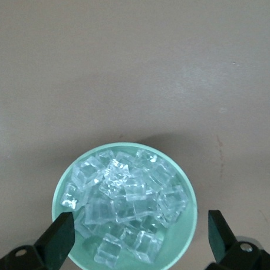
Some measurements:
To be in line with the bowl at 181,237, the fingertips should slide 0.036 metres right.
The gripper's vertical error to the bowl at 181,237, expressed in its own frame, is 0.047 metres down.
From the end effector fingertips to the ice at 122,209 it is 0.071 metres.
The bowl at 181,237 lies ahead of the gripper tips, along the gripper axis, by 0.049 metres.
